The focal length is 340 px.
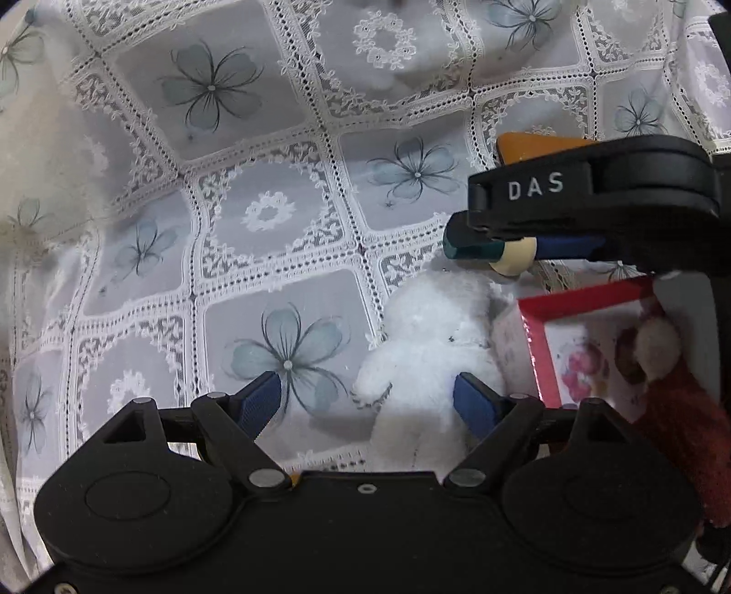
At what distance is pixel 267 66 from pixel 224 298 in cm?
16.0

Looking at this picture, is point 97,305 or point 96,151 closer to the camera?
point 96,151

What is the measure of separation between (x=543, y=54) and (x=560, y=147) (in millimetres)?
87

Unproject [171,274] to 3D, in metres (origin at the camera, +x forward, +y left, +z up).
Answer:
(0.235, 0.155, 0.018)

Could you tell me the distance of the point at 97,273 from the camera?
0.241 metres

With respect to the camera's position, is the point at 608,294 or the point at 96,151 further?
the point at 96,151

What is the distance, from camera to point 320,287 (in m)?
0.223

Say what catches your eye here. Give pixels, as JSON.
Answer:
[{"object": "white plush bear", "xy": [424, 347]}, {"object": "lace tablecloth", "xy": [275, 214]}, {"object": "peg", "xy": [474, 248]}, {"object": "dark red plush toy", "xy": [680, 411]}]

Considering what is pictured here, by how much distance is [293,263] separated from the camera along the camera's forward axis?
0.233 metres

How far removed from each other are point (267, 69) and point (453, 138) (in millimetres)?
165

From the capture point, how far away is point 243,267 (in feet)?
0.766

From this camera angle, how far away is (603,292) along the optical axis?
0.424 feet

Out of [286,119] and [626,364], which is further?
[286,119]

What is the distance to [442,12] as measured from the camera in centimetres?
17.8

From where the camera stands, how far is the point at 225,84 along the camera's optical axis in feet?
0.585

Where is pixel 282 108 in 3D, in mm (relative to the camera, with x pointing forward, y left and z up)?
(208, 61, 132)

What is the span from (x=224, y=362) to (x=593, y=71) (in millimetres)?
370

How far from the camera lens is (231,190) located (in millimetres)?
265
